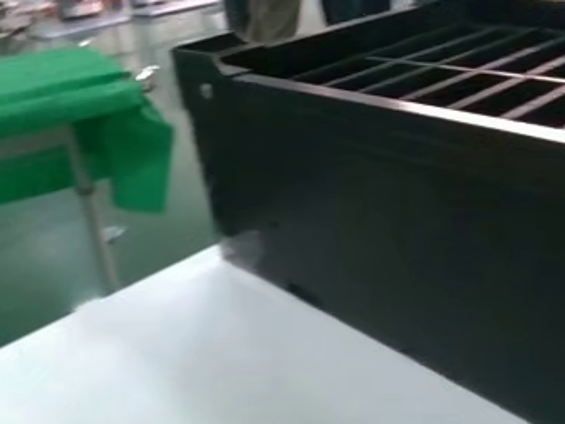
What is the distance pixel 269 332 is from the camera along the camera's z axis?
1.403 feet

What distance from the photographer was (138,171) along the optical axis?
1.184 meters

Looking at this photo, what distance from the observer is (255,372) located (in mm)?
393

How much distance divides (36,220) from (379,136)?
2.422m

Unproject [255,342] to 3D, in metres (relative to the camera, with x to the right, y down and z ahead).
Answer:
(-0.016, 0.082, 0.419)

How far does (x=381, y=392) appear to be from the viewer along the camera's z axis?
14.15 inches

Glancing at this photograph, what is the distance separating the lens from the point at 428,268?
336 millimetres

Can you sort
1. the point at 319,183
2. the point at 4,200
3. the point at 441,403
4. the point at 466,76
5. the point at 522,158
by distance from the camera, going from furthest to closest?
the point at 4,200 → the point at 466,76 → the point at 319,183 → the point at 441,403 → the point at 522,158

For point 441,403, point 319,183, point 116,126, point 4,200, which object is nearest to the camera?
point 441,403

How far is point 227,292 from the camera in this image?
479 millimetres

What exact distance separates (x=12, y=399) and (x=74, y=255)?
75.38 inches

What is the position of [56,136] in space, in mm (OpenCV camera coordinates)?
(-455, -153, 1364)

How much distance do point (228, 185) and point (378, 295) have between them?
0.148 meters

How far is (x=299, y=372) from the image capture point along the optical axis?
1.267 feet

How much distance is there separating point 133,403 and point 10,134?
79.0 centimetres

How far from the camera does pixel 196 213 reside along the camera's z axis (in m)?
2.367

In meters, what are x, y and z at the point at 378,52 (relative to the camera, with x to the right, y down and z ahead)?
(0.080, -0.133, 0.545)

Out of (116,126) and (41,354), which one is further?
(116,126)

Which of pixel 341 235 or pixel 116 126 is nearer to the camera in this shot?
pixel 341 235

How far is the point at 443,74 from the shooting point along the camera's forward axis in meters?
0.464

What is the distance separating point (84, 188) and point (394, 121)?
1.190 meters

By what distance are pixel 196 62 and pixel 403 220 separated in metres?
0.192

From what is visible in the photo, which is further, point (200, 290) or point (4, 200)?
point (4, 200)
